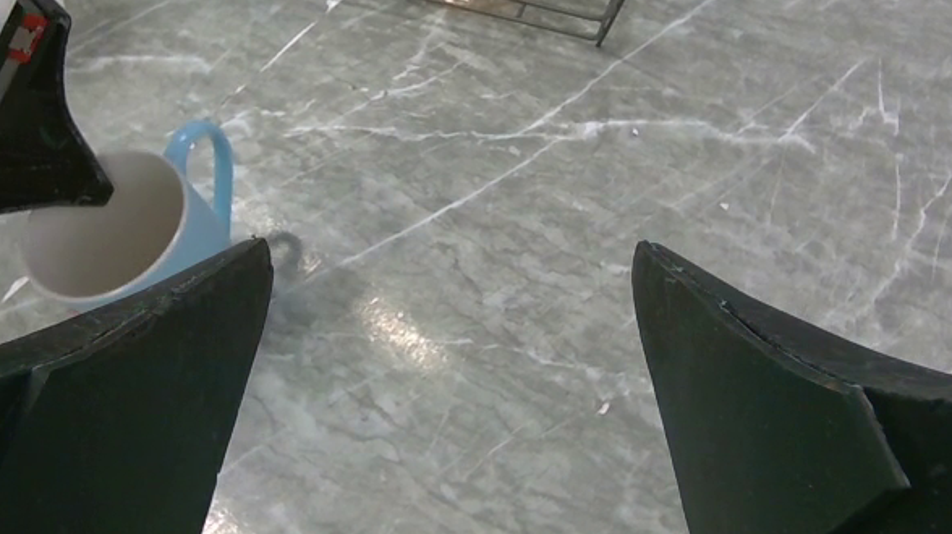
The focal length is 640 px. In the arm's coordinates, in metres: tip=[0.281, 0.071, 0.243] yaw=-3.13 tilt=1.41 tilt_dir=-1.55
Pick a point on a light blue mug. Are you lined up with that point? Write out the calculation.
Light blue mug: pixel (89, 258)
Where the gripper would land if it went straight down: (486, 428)
Error right in the image ≈ -0.200 m
Error up in the image ≈ 0.069 m
Image right, in the arm's axes = (cos(yaw), sin(yaw)) = (cos(-3.13), sin(-3.13)) = (-1.000, -0.012)
Image up, in the arm's axes = (-sin(yaw), cos(yaw)) = (0.012, -1.000)
Move = error right × image right + error up × image up = -0.200 × (-1.000, -0.012) + 0.069 × (0.012, -1.000) = (0.201, -0.067) m
Target = tip + move = (0.281, 0.071) + (0.201, -0.067) = (0.482, 0.004) m
Distance to move = √(0.201² + (-0.067)²) = 0.212 m
Lined up (within 0.02 m)? 0.212 ≥ 0.02, so no
